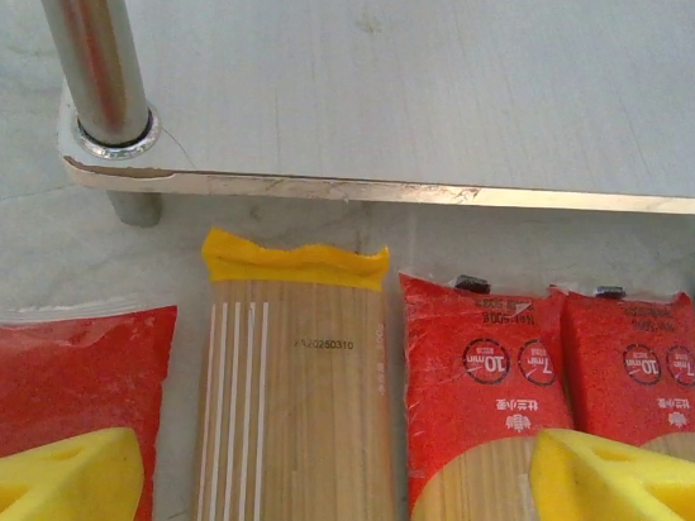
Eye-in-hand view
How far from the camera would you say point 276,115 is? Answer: around 8.2 in
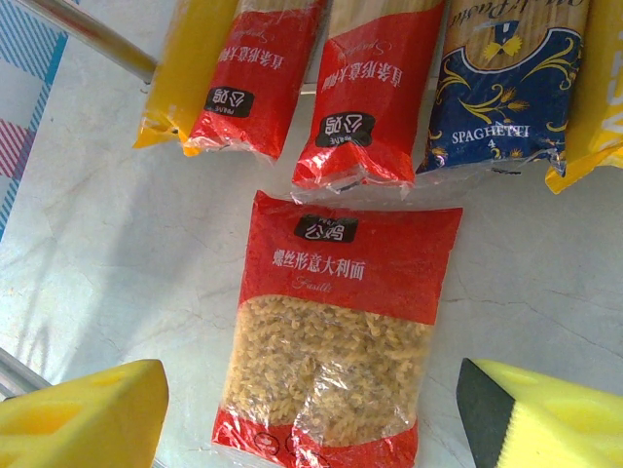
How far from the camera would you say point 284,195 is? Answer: around 14.5 in
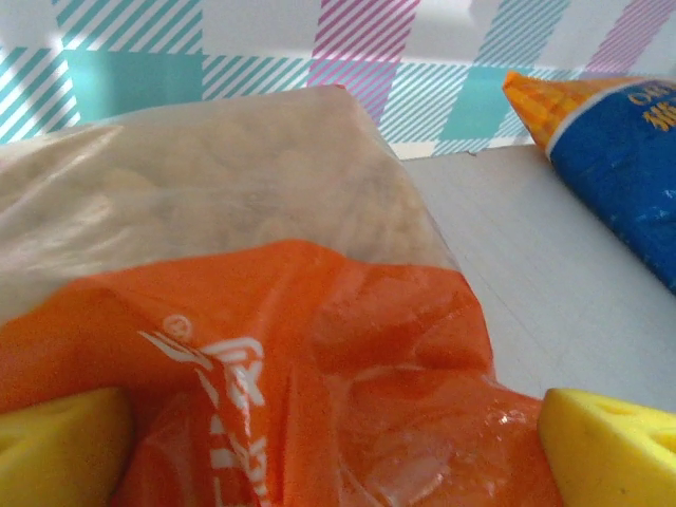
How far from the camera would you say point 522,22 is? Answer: around 15.6 in
